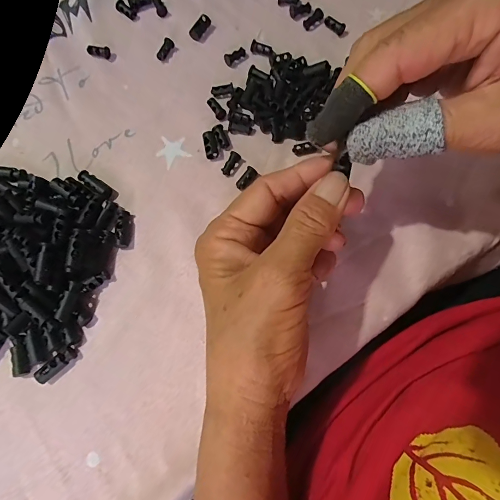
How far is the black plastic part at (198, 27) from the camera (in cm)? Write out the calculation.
Endpoints: (208, 16), (192, 38)
True size ≈ 2.1 cm
Size in the image = sqrt((208 - 192)^2 + (38 - 16)^2) = 27 px
Focal length ≈ 350 px
Depth = focal length * true size / size in the image = 350 * 2.1 / 27 = 27.2 cm
